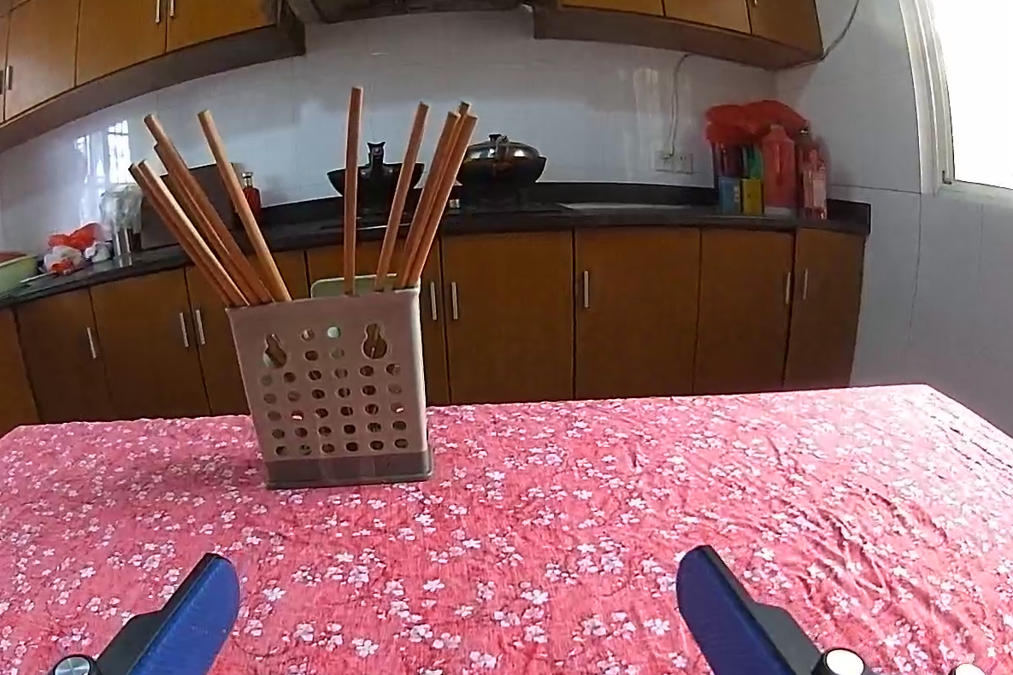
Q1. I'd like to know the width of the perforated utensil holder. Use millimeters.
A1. about 128 mm

